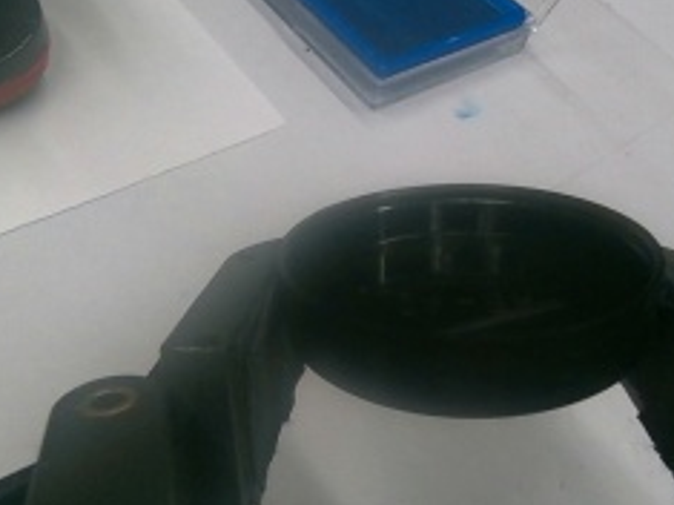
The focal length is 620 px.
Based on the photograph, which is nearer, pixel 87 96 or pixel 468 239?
pixel 468 239

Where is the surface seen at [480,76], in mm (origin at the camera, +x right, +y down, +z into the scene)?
(60, -73, 254)

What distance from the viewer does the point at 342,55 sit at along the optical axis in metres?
0.233

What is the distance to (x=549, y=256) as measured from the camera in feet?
0.288

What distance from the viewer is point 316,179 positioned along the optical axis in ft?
0.687

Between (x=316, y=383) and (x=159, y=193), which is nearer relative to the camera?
(x=316, y=383)

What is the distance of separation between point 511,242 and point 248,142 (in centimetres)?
14.0

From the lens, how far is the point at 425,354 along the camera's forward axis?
0.235 feet

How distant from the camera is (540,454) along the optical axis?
16.3 cm

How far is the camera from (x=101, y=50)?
22.9 centimetres

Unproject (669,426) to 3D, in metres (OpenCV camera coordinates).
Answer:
(0.046, 0.024, 0.080)

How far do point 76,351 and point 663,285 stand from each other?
140 mm

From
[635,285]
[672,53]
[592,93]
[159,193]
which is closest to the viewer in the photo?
[635,285]

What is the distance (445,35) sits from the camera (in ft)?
0.790

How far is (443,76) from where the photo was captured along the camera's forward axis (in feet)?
0.799

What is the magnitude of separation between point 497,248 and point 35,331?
127mm

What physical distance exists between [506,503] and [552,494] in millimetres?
13

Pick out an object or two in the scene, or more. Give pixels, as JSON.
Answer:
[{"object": "round black cap", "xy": [474, 299]}]
